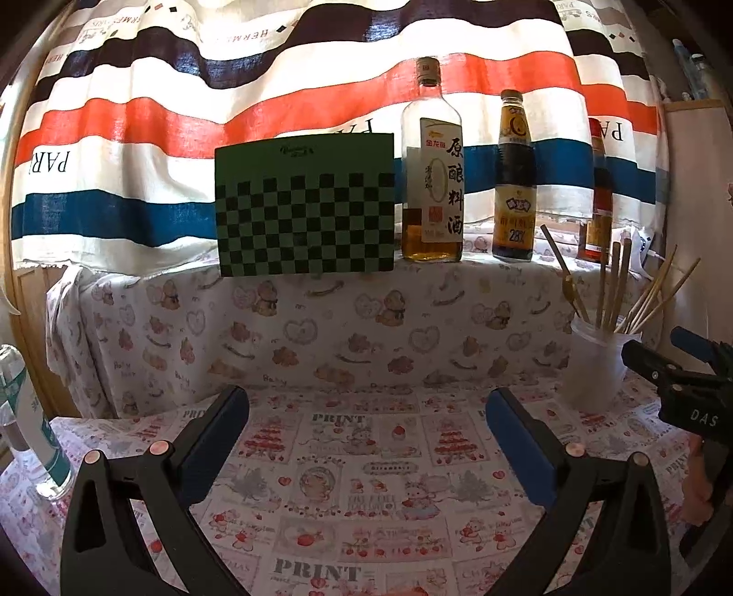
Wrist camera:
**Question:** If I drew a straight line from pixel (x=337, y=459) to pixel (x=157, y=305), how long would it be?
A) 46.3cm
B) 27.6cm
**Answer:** B) 27.6cm

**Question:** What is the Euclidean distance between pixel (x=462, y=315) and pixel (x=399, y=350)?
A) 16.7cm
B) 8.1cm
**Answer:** B) 8.1cm

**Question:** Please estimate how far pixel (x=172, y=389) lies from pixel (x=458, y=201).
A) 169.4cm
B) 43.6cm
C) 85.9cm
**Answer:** B) 43.6cm

